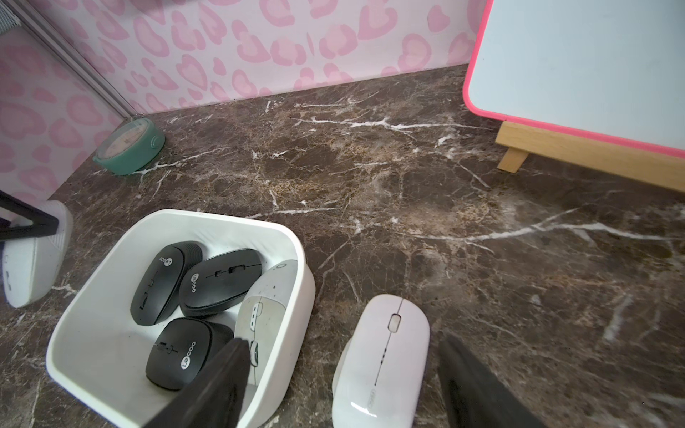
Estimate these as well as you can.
The remaining forward travel before the fingers are even with the slim mouse near 382,355 is 0.055 m.
Measured against the claw, the slim mouse near 382,355 lies right.
